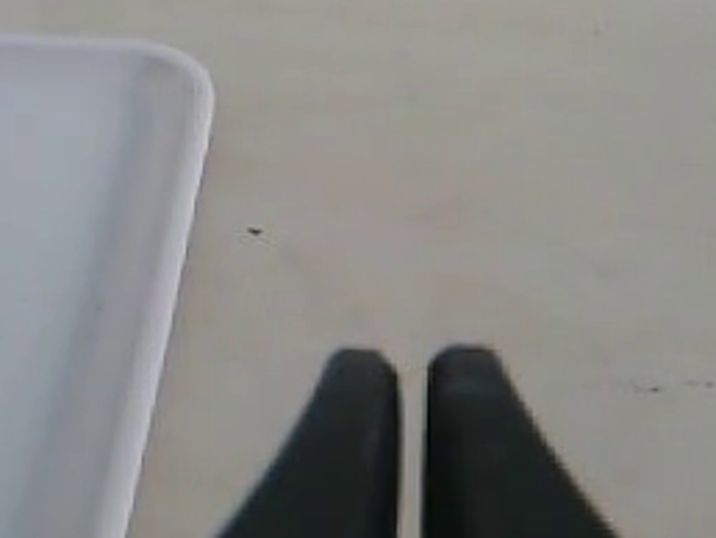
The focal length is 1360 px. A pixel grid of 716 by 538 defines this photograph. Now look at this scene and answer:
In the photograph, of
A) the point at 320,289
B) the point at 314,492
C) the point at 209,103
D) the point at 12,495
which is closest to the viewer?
the point at 314,492

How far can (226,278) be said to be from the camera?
1.250 ft

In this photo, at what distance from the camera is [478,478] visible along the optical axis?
95 millimetres

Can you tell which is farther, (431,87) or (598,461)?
(431,87)

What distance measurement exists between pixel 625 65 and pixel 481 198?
8.9 centimetres

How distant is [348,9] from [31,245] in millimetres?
150

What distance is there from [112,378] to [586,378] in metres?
0.121

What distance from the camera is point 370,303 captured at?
1.233 feet

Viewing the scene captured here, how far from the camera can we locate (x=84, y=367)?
1.172ft

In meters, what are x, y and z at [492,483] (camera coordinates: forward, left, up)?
(0.094, -0.009, -0.014)

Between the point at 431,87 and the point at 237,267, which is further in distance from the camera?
the point at 431,87

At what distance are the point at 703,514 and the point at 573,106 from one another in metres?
0.156

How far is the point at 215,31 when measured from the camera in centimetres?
46.6

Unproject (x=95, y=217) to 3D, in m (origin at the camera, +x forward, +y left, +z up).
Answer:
(0.397, 0.075, 0.015)

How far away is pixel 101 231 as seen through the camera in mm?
392

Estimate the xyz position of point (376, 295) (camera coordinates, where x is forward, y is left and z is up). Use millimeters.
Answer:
(378, -5, -7)

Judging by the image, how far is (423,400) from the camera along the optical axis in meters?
0.106

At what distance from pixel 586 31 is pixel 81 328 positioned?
0.210 metres

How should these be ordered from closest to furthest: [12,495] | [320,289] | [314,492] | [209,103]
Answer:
[314,492] → [12,495] → [320,289] → [209,103]

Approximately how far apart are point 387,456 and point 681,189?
330 millimetres

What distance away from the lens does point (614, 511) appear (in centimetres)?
33.0

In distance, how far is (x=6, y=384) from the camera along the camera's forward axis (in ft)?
1.161

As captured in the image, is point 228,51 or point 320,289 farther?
point 228,51
